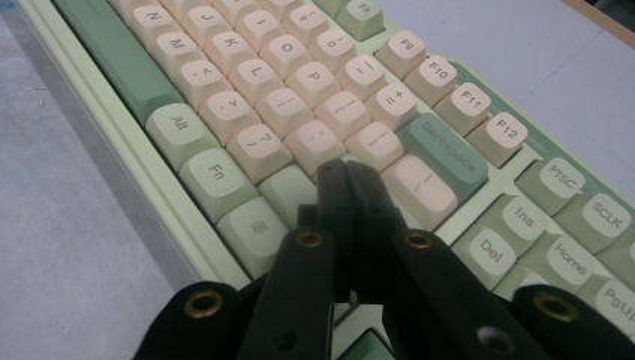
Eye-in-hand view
1. Measure the Fn key seen at [217, 177] to the green Backspace key seen at [442, 147], straight line.
8.3 cm.
2. Estimate the distance between the camera and the surface at [47, 309].
10.2 cm.
3. Is the surface at [325, 86] nearer to the camera than the Fn key seen at [217, 177], or the other way round?
The Fn key seen at [217, 177].
4. I'd like to know the distance between the surface at [47, 309] and the surface at [325, 86].
12.2 cm.
5. What's the depth to the green Backspace key seen at [442, 147]?
12.5 cm.
6. Find the distance between the surface at [119, 251] and the surface at [120, 273].
0.8 cm.
7. Compute the norm of the vector from the surface at [282, 138] to the surface at [442, 89].
7.3 cm.
8. What distance is the surface at [119, 251] from the camera at?
11.4 cm.
